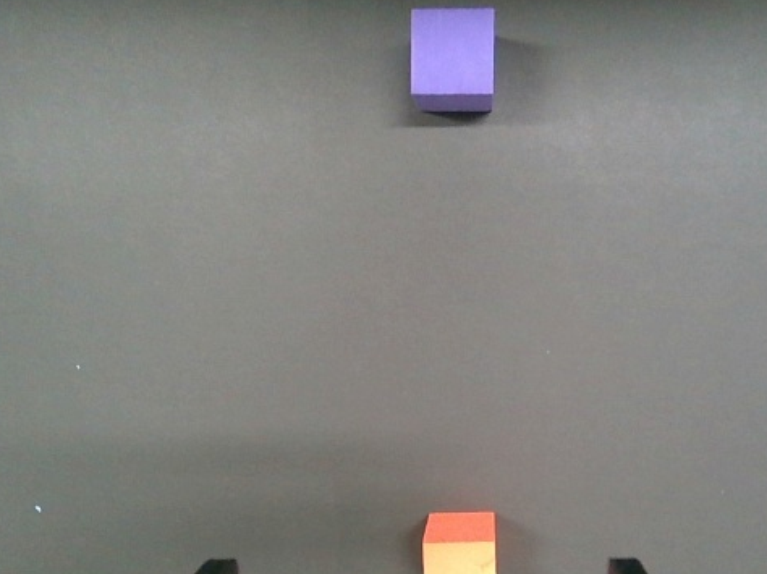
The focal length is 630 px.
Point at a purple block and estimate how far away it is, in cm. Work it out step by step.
Position in the image: (453, 41)
Edges: (411, 60), (492, 60)
Size in the image = 492 − 411 = 81 px
Physical size ≈ 5.9 cm
Distance from the camera = focal length × physical size / size in the image = 630 × 5.9 / 81 = 45.9 cm
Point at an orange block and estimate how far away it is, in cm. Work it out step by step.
Position in the image: (457, 539)
Edges: (423, 561), (495, 561)
Size in the image = 495 − 423 = 72 px
Physical size ≈ 6.1 cm
Distance from the camera = focal length × physical size / size in the image = 630 × 6.1 / 72 = 53.4 cm
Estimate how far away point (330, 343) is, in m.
0.556
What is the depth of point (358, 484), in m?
0.578
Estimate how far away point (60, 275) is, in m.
0.560
